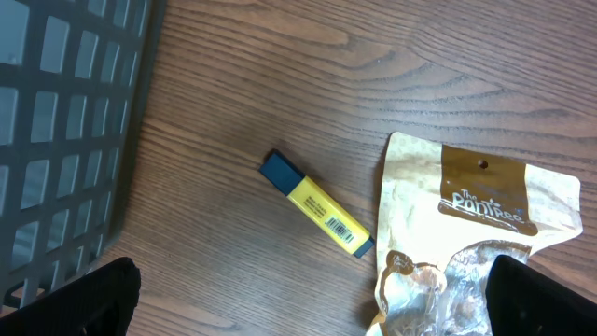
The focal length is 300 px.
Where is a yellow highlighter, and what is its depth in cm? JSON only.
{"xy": [293, 183], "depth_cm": 25.1}
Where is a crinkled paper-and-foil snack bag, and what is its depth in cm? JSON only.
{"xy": [476, 206], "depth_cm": 22.4}
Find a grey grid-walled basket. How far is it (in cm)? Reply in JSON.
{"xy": [77, 45], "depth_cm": 15.7}
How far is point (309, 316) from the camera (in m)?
0.28
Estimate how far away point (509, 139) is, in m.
0.25
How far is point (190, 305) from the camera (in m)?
0.29
